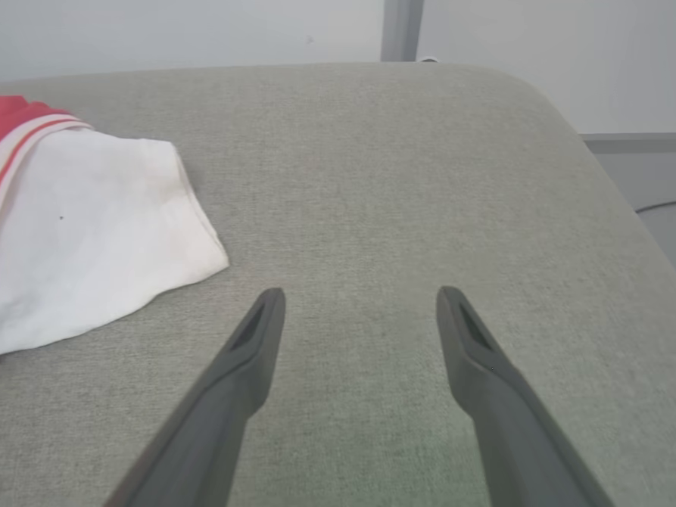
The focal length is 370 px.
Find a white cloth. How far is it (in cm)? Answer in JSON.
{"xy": [107, 237], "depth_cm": 19.4}
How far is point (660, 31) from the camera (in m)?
0.64
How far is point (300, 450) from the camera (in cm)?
17.0
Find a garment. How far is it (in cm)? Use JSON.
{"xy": [40, 225], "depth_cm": 18.9}
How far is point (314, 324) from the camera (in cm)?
20.2
